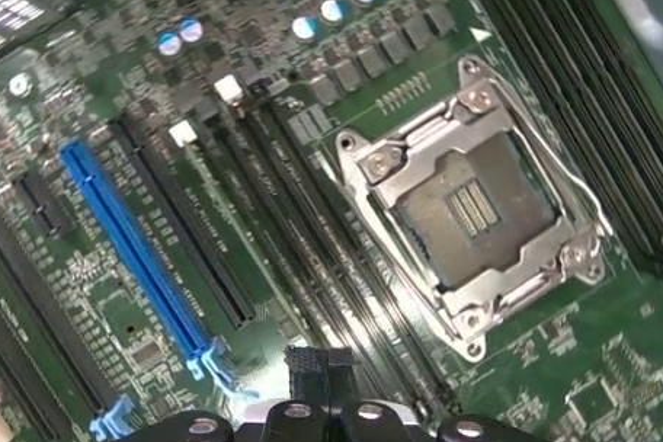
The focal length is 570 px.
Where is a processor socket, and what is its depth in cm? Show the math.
Location: (473, 207)
Opposite edges: (417, 116), (536, 297)
Apparent size = sqrt((536 - 417)**2 + (297 - 116)**2) = 217 px
Real size ~ 8.4 cm
Distance = focal length * real size / apparent size = 570 * 8.4 / 217 = 22.1 cm
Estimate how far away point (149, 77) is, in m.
0.217
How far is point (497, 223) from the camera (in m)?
0.222
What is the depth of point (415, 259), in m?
0.216
